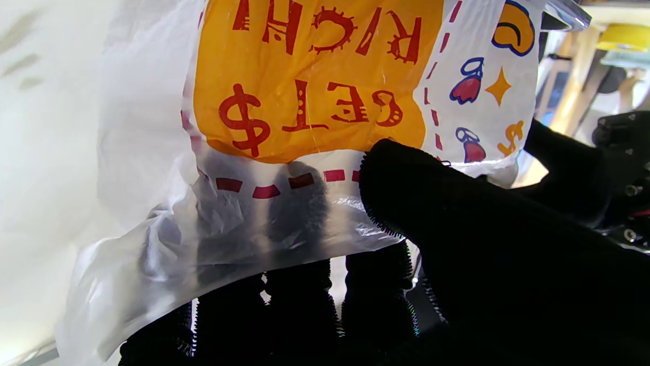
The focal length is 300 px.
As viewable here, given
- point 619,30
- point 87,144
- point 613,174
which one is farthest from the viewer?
point 619,30

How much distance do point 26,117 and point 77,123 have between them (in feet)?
0.136

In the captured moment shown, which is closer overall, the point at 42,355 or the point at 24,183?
the point at 24,183

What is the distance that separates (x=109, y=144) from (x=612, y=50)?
226.8cm

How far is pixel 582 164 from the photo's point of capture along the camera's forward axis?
22.3 centimetres

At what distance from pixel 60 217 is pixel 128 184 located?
78 millimetres

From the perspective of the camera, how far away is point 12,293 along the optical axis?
0.311 metres

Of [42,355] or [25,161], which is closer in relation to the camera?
[25,161]

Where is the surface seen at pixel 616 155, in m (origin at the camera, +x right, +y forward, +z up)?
(0.231, 0.246, 0.022)

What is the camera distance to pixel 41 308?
344mm

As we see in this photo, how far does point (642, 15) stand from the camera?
4.098ft

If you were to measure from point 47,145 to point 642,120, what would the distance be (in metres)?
0.545

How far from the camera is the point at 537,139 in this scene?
0.750 feet

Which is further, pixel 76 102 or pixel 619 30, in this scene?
pixel 619 30

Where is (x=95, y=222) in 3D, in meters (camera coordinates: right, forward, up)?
(-0.279, 0.346, -0.048)

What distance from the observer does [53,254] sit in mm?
326

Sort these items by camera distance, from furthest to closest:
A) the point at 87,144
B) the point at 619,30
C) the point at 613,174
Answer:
the point at 619,30 > the point at 87,144 > the point at 613,174

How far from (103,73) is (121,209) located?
0.158 meters

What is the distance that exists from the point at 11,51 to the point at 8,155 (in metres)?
0.098

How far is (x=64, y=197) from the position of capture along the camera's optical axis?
12.45 inches

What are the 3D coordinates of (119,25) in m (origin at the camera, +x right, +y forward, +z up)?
(-0.216, 0.304, 0.166)

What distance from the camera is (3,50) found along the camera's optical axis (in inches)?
9.96

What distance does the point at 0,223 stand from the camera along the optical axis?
0.284 meters
